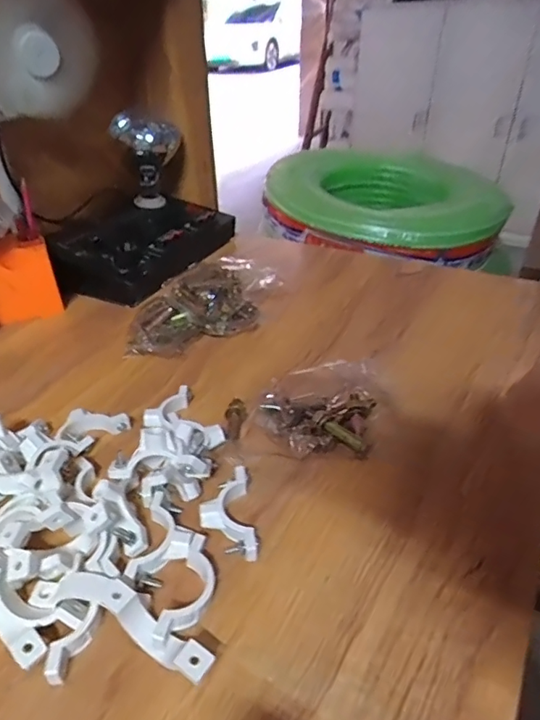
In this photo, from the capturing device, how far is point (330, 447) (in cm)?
48.0

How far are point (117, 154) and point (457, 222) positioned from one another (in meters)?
0.654

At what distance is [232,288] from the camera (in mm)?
668

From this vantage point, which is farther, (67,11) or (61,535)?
(67,11)

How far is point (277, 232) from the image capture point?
3.526ft

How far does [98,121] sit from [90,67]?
28.1 cm

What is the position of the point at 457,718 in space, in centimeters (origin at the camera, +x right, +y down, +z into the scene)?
(11.3, 21.9, 30.1)

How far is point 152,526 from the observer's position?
411mm

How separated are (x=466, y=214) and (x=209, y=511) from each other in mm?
904

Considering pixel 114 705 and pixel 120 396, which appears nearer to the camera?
pixel 114 705

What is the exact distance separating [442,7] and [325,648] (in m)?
2.783

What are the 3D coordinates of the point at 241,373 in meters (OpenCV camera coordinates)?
(-0.037, 0.019, 0.639)

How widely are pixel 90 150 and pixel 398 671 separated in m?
0.880

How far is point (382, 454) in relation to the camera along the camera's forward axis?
19.34 inches

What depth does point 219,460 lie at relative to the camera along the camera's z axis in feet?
1.535

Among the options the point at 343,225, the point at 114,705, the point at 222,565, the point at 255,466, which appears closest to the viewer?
the point at 114,705

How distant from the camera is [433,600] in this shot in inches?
14.26

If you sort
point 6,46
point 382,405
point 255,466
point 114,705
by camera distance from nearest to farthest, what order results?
point 114,705 → point 255,466 → point 382,405 → point 6,46

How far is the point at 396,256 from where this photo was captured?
0.985 metres

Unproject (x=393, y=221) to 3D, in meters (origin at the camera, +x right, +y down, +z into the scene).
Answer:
(0.225, -0.253, 0.974)

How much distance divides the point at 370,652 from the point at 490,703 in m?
0.074

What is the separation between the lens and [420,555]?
38.9cm

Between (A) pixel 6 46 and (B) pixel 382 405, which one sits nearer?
(B) pixel 382 405
